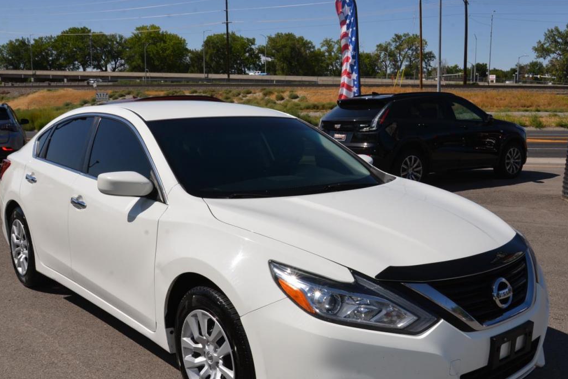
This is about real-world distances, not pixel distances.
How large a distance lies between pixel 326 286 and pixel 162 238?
1.15 m

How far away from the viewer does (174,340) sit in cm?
369

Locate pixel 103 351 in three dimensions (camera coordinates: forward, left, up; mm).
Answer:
(4459, 1200, -1081)

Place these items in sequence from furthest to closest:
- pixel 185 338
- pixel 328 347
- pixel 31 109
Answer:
pixel 31 109
pixel 185 338
pixel 328 347

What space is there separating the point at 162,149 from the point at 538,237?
5.12 meters

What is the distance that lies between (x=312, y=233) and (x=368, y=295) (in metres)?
0.48

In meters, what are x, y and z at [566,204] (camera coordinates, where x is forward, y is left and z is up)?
(9.69, -4.24, -0.22)

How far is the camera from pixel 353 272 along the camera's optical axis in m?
2.95

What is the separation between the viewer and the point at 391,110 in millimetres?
11254

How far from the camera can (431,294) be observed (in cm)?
292

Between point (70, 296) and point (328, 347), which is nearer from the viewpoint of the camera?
point (328, 347)

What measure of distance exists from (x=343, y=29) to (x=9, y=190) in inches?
657

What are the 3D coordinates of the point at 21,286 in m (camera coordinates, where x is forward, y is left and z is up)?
(6.00, 2.33, -0.86)

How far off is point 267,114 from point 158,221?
5.04 feet

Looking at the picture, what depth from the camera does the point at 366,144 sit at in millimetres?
10941

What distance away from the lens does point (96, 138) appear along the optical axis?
478 centimetres

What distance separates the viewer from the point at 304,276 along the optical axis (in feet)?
9.68

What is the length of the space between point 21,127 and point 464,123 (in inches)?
390

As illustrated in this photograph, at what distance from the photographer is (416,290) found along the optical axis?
291 centimetres

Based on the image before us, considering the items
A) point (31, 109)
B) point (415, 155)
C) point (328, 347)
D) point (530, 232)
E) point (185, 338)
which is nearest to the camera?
point (328, 347)

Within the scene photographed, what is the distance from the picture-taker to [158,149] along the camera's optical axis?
4075 millimetres

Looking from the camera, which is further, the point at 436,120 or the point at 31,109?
the point at 31,109

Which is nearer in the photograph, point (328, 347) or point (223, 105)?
point (328, 347)
